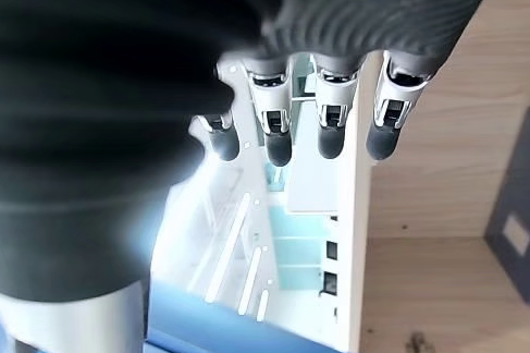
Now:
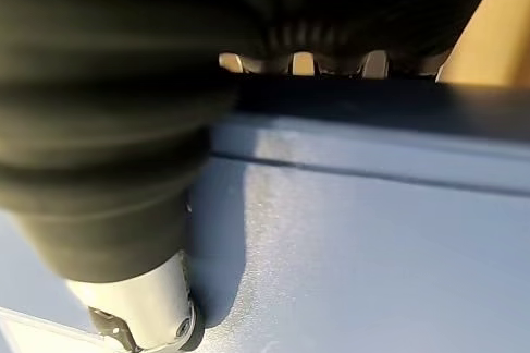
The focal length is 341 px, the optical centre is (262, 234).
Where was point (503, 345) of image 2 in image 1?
out of view
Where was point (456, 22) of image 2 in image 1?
on the gripper
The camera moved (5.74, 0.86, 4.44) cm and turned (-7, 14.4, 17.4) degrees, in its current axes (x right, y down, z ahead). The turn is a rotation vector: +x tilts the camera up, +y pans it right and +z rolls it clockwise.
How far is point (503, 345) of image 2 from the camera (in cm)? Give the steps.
Match in image 1: out of view, so can't triangulate
Depth: about 8.4 cm
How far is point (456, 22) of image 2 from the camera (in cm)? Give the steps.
Match in image 1: it moves with the camera, so can't triangulate
Depth: about 11.5 cm
